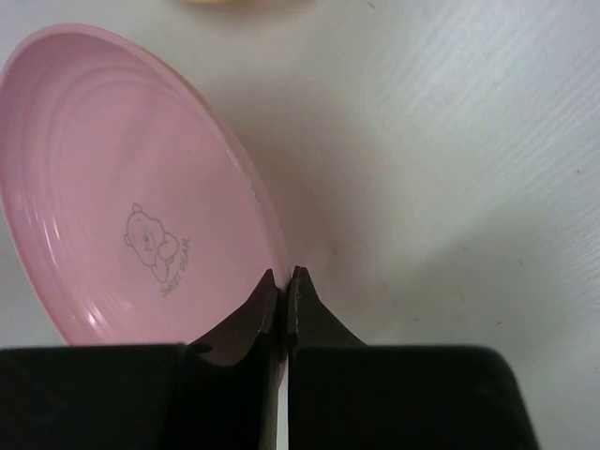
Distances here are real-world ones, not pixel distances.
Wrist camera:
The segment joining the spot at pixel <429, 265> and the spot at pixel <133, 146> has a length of 6.2 inches.
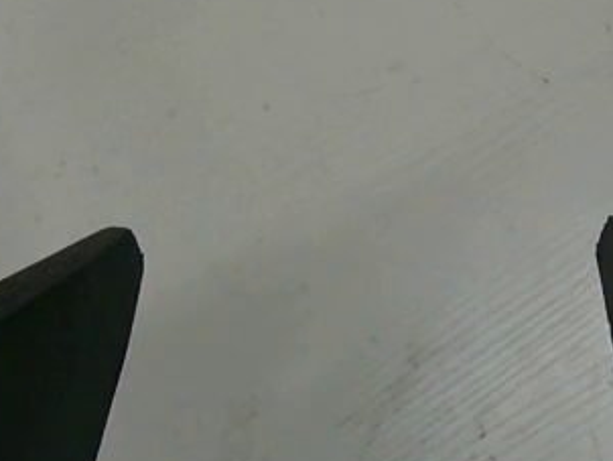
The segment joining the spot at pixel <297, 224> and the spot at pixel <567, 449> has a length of 5.3 inches.
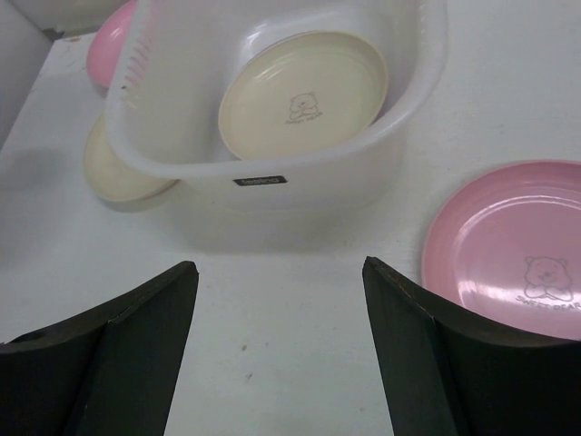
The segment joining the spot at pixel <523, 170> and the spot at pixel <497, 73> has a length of 5.2 inches.
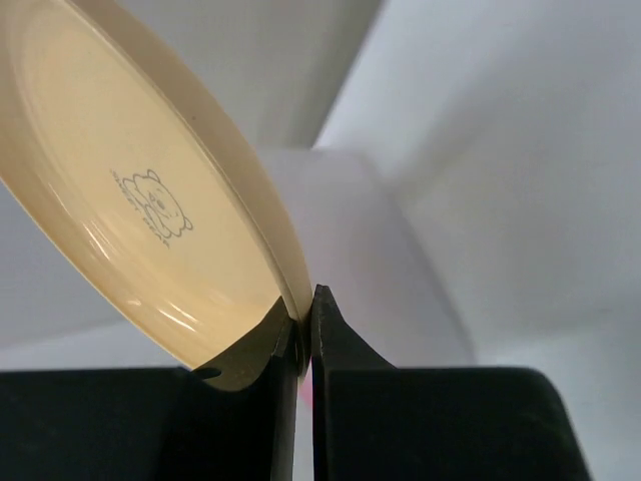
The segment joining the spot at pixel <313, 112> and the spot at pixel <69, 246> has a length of 13.6 inches.
